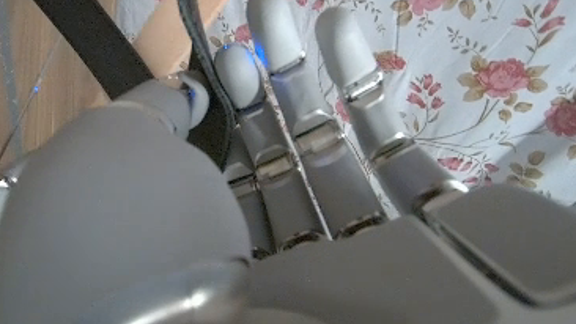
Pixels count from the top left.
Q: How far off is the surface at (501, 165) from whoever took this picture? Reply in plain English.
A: Roughly 27 inches.
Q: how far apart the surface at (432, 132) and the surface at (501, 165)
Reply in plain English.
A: Straight line: 5 inches.
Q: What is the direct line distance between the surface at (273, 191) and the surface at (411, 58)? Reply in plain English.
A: They're about 21 inches apart.
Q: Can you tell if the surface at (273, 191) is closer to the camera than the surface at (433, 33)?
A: Yes
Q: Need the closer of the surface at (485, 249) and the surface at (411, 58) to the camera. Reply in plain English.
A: That would be the surface at (485, 249).
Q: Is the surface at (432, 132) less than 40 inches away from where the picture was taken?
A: Yes
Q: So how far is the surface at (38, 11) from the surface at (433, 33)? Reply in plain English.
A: Estimated: 23 inches.
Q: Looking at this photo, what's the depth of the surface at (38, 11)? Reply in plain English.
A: The surface at (38, 11) sits about 17 inches away.
